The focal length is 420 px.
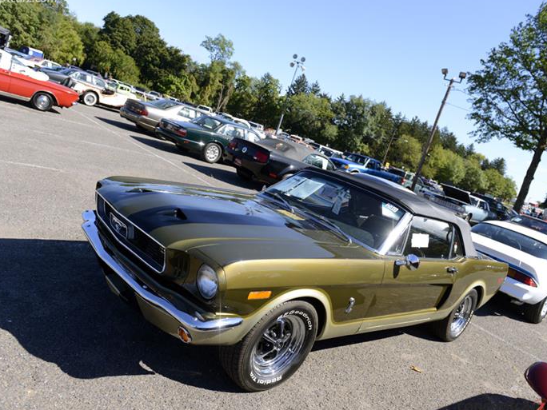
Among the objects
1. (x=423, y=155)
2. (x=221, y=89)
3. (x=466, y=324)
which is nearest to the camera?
(x=466, y=324)

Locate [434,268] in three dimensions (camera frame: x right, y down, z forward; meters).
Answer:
(1.59, 0.63, 4.17)

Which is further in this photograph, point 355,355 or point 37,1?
point 37,1

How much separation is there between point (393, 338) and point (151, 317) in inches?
126

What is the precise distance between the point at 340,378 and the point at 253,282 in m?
1.58

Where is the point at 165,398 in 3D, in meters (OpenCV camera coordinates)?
(-0.70, 1.25, 2.73)

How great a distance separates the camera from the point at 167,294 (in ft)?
8.90

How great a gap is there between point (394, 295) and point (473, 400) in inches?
51.8

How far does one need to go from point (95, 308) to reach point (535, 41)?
31525mm

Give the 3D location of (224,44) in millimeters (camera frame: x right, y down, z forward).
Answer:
(-8071, -26411, 69058)

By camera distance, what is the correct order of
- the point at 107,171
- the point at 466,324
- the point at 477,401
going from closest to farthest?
1. the point at 477,401
2. the point at 466,324
3. the point at 107,171

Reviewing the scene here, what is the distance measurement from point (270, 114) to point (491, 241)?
70626 mm

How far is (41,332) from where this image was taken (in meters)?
2.98

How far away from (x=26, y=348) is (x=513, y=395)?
449cm

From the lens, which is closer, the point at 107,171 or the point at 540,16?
the point at 107,171

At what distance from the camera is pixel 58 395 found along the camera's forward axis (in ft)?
8.13

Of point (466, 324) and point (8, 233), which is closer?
point (8, 233)

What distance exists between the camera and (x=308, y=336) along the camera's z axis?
3.20 meters

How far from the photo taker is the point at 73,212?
5.60m

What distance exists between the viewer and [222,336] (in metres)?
2.60

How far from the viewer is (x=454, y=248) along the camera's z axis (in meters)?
4.64

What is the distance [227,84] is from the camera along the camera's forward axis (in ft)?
235

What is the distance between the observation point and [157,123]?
53.6 feet
